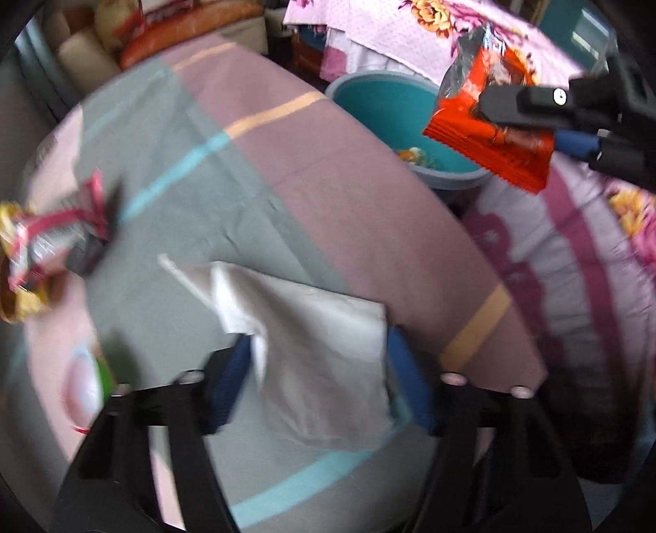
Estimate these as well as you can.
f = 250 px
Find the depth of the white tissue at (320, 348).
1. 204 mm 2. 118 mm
2.
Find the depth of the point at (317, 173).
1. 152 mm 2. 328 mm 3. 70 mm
1.
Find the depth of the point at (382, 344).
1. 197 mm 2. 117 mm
2.
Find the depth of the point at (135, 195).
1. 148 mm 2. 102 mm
1.
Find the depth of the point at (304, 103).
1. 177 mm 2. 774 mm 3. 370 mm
1.
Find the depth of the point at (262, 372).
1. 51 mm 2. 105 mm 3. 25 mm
2.
